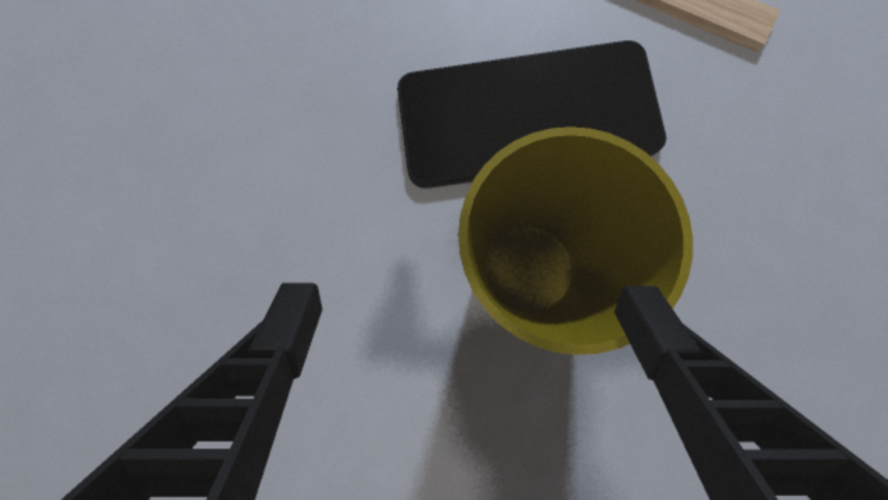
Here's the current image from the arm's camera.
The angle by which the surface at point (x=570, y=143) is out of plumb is 7 degrees.
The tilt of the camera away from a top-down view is 10 degrees.
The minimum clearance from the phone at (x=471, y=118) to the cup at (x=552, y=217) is 2.7 cm.
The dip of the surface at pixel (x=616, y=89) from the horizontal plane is 0 degrees.
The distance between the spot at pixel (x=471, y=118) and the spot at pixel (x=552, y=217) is 7.5 cm.
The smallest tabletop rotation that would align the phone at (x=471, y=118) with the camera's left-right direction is 8 degrees.
